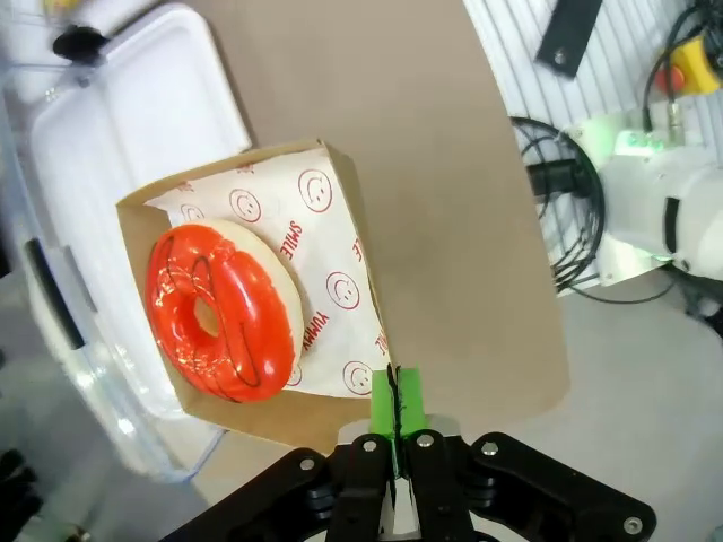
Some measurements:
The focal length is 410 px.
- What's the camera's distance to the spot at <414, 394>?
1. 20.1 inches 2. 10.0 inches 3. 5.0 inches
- 3
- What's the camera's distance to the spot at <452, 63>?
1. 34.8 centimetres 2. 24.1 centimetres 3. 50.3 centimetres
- 1
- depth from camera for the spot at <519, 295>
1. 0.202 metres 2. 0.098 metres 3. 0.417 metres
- 3
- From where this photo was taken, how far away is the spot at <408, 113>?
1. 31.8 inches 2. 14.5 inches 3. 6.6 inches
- 2
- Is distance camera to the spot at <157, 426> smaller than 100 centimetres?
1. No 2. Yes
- 2
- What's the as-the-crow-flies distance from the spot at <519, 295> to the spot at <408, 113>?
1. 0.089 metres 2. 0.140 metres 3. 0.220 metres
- 3
